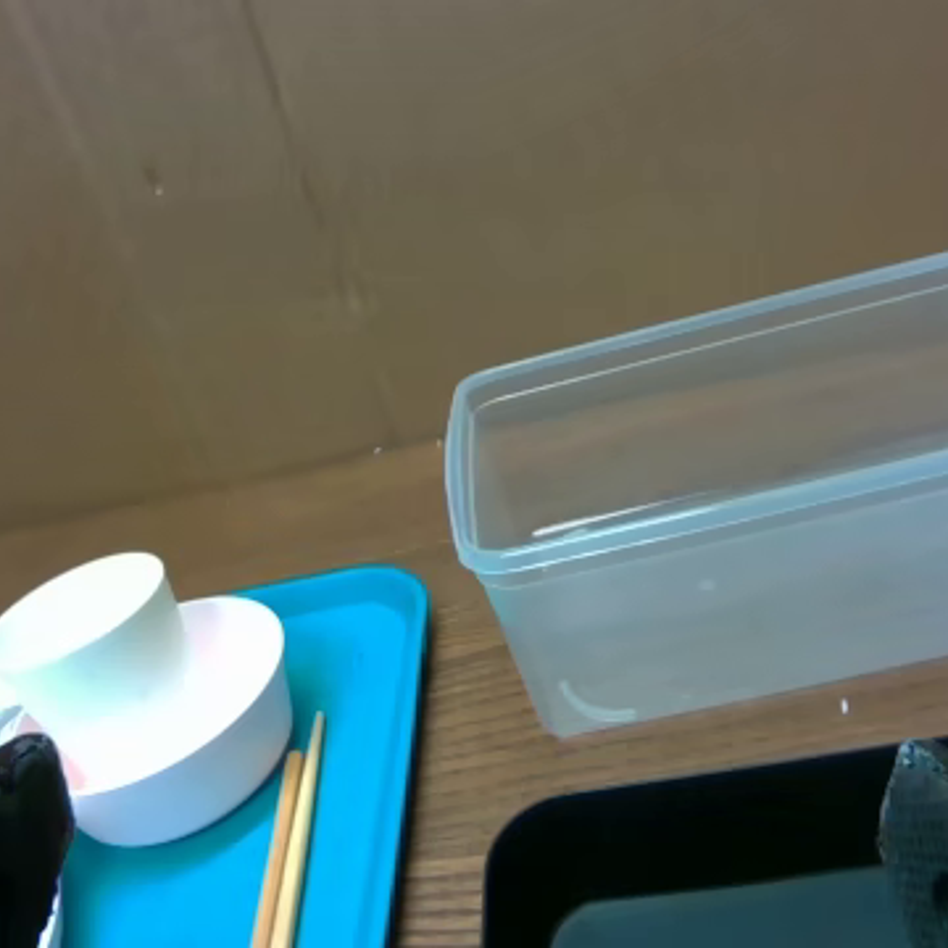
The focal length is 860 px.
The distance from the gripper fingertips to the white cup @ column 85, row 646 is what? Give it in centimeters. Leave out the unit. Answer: 27.5
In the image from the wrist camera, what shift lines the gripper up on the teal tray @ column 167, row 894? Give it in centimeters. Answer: 11.8 left, 21.3 down
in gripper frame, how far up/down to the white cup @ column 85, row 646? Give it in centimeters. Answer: 12.5 down
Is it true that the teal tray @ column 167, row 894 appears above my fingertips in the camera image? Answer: no
